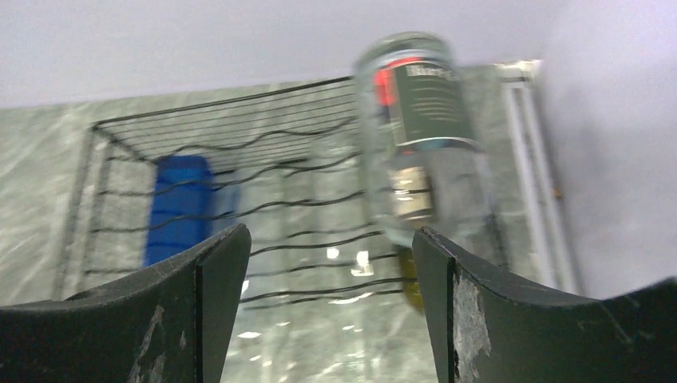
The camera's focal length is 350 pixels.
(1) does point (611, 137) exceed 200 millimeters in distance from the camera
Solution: yes
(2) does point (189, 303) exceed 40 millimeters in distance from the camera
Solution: yes
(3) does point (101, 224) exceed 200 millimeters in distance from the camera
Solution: yes
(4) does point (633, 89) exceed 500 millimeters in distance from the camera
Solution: no
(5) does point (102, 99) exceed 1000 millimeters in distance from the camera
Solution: no
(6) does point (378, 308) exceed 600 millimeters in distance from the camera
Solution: no
